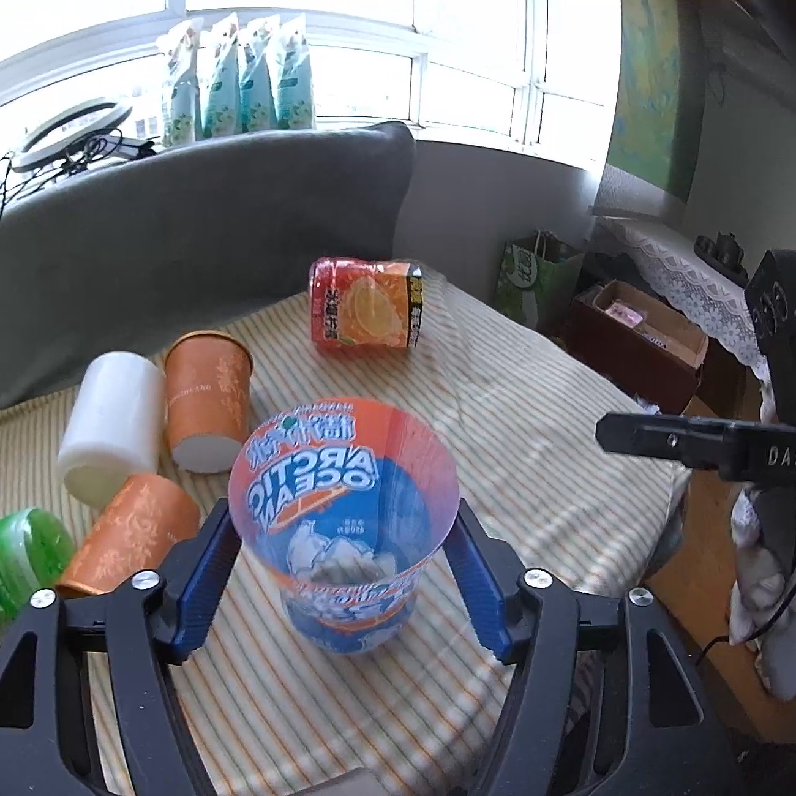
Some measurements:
Q1. What distance is there between the grey cushion located at column 165, row 244 and the striped cloth located at column 503, row 428?
A) 38cm B) 11cm C) 72cm D) 20cm
A1. A

Q2. Depth reading at the orange cup located at column 207, row 401?
A) 133cm B) 74cm C) 41cm D) 23cm
A2. D

Q3. Figure out whether the grey cushion or the white cup located at column 113, row 422 is nearer the camera.
A) the white cup B) the grey cushion
A3. A

Q4. I'm curious how wide the red cup located at column 364, row 305 is.
A) 9cm B) 19cm C) 5cm
A4. A

Q5. I need the actual distance from the white cup located at column 113, row 422 to the red cup located at column 364, row 305, not the on-screen one.
A) 5cm B) 13cm C) 8cm D) 21cm
A5. D

